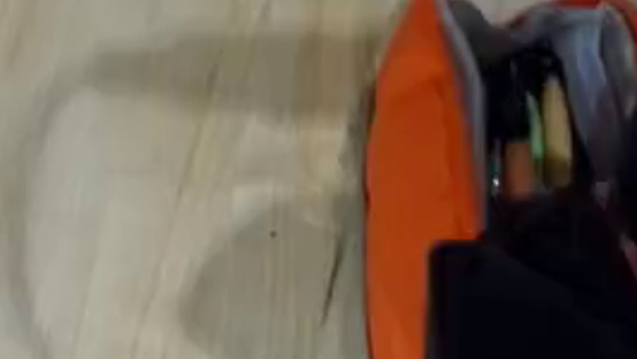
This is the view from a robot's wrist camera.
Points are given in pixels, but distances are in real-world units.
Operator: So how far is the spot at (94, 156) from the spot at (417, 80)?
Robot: Looks like 14.6 cm.
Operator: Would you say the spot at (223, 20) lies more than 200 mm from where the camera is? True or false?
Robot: true
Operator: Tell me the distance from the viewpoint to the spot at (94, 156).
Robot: Around 35.2 cm.
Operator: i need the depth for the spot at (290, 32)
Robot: 35.0 cm or so.
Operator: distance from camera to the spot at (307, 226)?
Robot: 34.8 cm.
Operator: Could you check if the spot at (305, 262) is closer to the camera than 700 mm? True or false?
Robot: true
